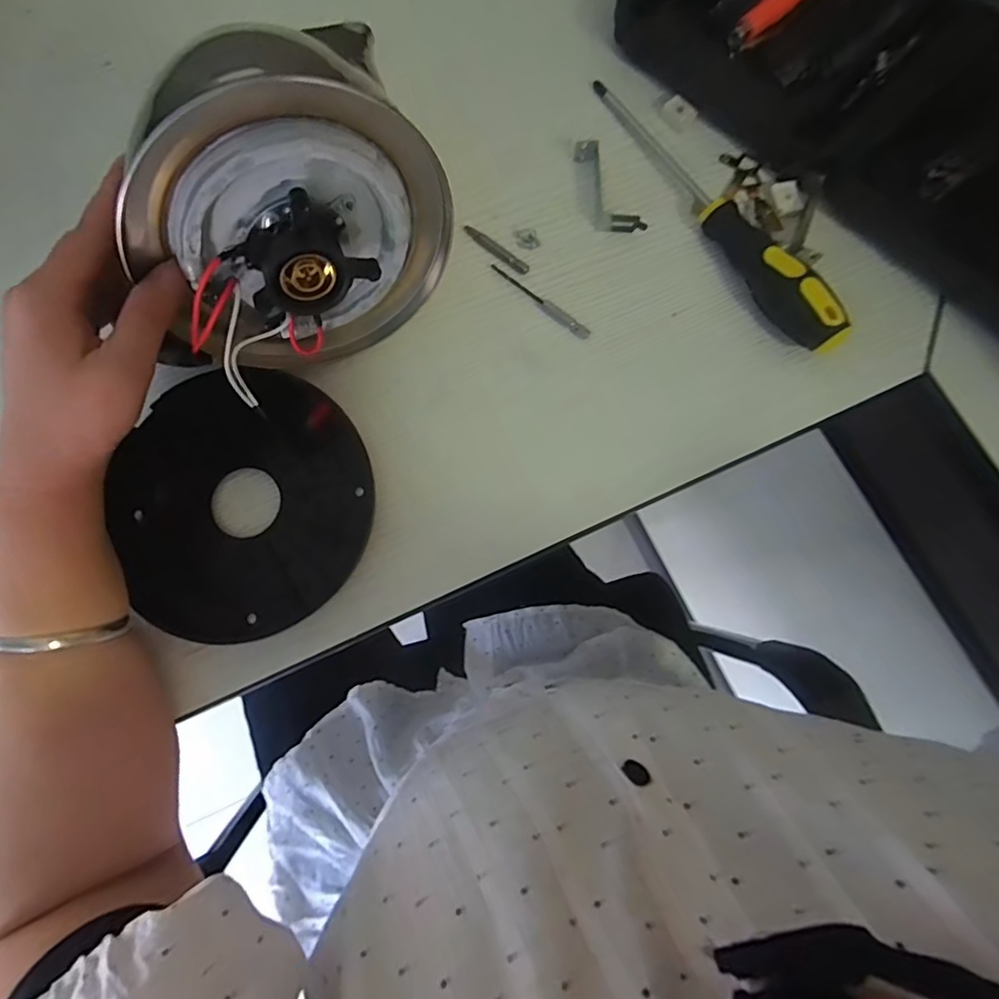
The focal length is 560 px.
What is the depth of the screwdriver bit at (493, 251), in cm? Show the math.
Edges: (464, 226), (527, 273)
True size ≈ 4.8 cm
Apparent size = √((527 - 464)² + (273 - 226)²) = 79 px
Distance from the camera = focal length · true size / apparent size = 560 · 4.8 / 79 = 34.0 cm
